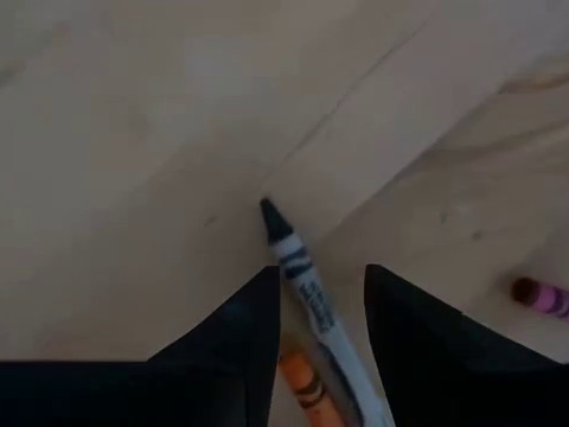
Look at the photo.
(1) How far is the grey-white crayon seen at (309,298) from my fingertips?
Solution: Measured from the fingertips, the grey-white crayon seen at (309,298) is 0.6 centimetres away.
